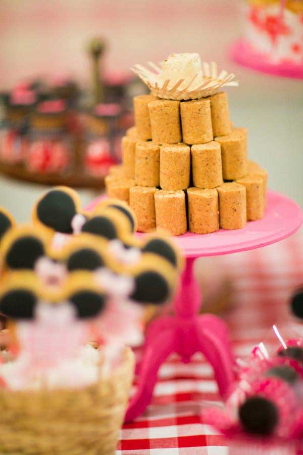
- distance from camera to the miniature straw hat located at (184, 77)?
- Depth: 60.8 centimeters.
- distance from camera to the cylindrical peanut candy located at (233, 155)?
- Depth: 62.2 centimeters.
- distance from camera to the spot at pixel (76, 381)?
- Depth: 47.4 centimeters.
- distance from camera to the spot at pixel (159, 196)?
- Depth: 60.7 centimeters.
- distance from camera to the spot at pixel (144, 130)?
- Depth: 63.2 centimeters.
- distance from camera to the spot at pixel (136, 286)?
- Depth: 45.2 centimeters.
